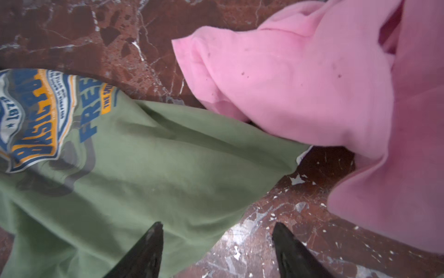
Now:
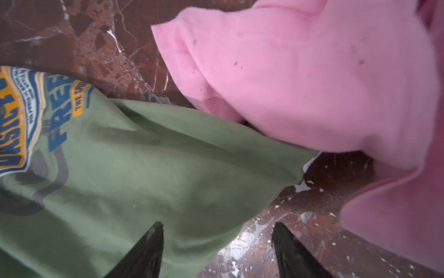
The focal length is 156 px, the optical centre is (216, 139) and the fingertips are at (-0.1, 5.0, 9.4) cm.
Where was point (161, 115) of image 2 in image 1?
[178, 114]
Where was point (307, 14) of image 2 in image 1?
[301, 36]
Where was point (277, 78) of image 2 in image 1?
[276, 86]
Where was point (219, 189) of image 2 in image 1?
[226, 177]
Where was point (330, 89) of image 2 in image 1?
[317, 95]
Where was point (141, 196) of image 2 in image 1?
[159, 182]
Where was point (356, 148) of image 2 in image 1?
[339, 143]
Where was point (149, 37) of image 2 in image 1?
[168, 49]
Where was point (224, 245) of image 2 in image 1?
[229, 227]
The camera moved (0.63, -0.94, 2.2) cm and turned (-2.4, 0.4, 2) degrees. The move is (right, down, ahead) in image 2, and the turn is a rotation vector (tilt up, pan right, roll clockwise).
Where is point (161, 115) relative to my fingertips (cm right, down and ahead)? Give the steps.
In image 1: (178, 114)
Lens distortion: small
Without the rotation = (178, 114) rotated by (2.4, -0.4, -2) degrees = (176, 109)
Parallax in x = 176 − 161 = 15 px
Pixels from centre = 176 − 216 = -40 px
Depth = (focal length × move right − pixels from centre × move ahead) / parallax = (156 × 0.63 − (-40) × 2.2) / 15 = (98.28 − (-88)) / 15 = 186.28 / 15 = 12.4 cm
Right of the camera = (x − centre x) × depth / focal length = (161 − 216) × 12.4 / 156 = -4.4 cm
Down from the camera = (y − centre y) × depth / focal length = (115 − 139) × 12.4 / 156 = -1.9 cm
Offset = (right, down, depth) − fingertips = (-4.4, -1.9, 12.4) − (-0.1, 5.0, 9.4) = (-4.3, -6.9, 3.0) cm
Would the fingertips close on that exact spot? no
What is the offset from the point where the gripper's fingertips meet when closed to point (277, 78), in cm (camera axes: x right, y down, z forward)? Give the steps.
In image 1: (276, 86)
Lens distortion: small
Without the rotation = (276, 86) rotated by (2.4, -0.4, -2) degrees = (274, 77)
Parallax in x = 274 − 277 = -3 px, too small to triangulate
Depth by eye ≈ 10.3 cm
Right of the camera ≈ 4.0 cm
Down from the camera ≈ -3.8 cm
Offset = (right, down, depth) − fingertips = (4.0, -3.8, 10.3) − (-0.1, 5.0, 9.4) = (4.1, -8.8, 0.9) cm
Would the fingertips close on that exact spot? no
